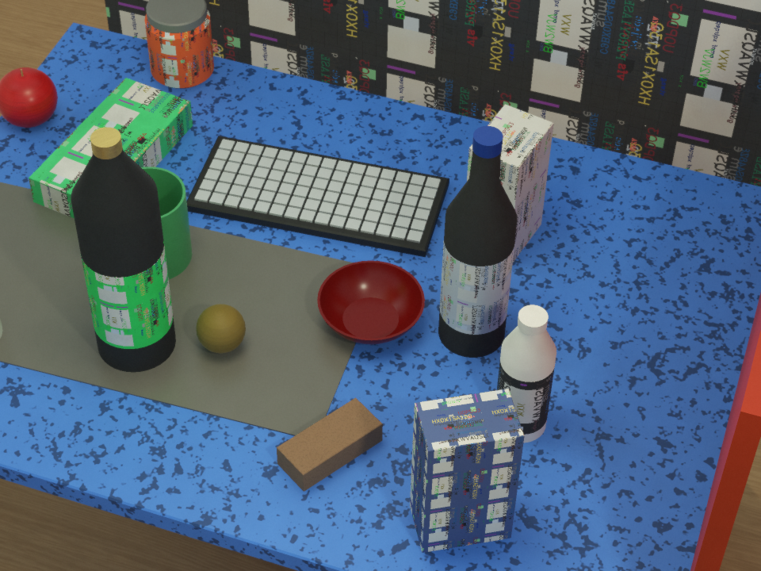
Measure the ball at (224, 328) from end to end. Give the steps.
Real size ≈ 5.4 cm
Edge pixels: (196, 328), (245, 328)
Size in pixels = 245 - 196 = 49 px
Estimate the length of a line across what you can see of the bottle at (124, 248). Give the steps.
Real size ≈ 8.6 cm
Edge pixels: (81, 254), (163, 244)
Size in pixels = √((163 - 81)² + (254 - 244)²) = 83 px
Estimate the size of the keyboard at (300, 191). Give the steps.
Real size ≈ 30.2 cm
Edge pixels: (200, 172), (438, 218)
Size in pixels = √((438 - 200)² + (218 - 172)²) = 242 px
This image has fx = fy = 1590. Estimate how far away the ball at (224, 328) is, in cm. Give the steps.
Distance = focal length × real size / size in pixels = 1590 × 5.4 / 49 = 175.2 cm
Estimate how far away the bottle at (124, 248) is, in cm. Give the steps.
Distance = focal length × real size / size in pixels = 1590 × 8.6 / 83 = 164.7 cm
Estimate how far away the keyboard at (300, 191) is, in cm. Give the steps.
Distance = focal length × real size / size in pixels = 1590 × 30.2 / 242 = 198.4 cm
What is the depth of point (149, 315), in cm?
171.4
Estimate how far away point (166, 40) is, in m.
2.037
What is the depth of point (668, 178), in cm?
199.7
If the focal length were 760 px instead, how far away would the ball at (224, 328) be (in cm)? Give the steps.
Distance = focal length × real size / size in pixels = 760 × 5.4 / 49 = 83.8 cm
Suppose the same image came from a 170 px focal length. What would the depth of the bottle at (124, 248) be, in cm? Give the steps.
Distance = focal length × real size / size in pixels = 170 × 8.6 / 83 = 17.6 cm
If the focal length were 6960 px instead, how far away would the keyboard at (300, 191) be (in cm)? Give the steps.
Distance = focal length × real size / size in pixels = 6960 × 30.2 / 242 = 868.6 cm
